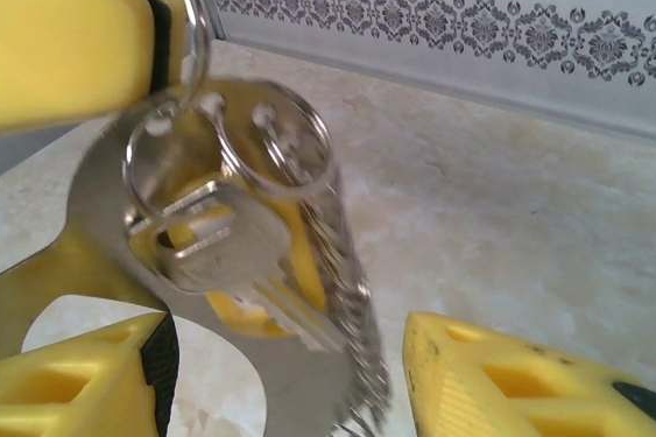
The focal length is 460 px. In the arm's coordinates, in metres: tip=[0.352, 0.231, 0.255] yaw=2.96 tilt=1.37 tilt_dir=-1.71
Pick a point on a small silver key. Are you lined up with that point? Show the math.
Small silver key: at (234, 245)
Going straight down, the gripper lands at: (290, 335)
Offset right in the image: about -0.003 m
Offset up in the image: about -0.002 m
Image right, in the arm's axes = (cos(yaw), sin(yaw)) = (cos(2.96), sin(2.96)) = (-0.984, 0.181)
Image up, in the arm's axes = (-sin(yaw), cos(yaw)) = (-0.181, -0.984)
Move = offset right * image right + offset up * image up = -0.003 * (-0.984, 0.181) + (-0.002) * (-0.181, -0.984) = (0.003, 0.001) m
Target = tip + move = (0.352, 0.231) + (0.003, 0.001) = (0.355, 0.232) m
Distance to move = sqrt(0.003^2 + 0.001^2) = 0.003 m
Lined up (within 0.02 m)? 0.003 < 0.02, so yes
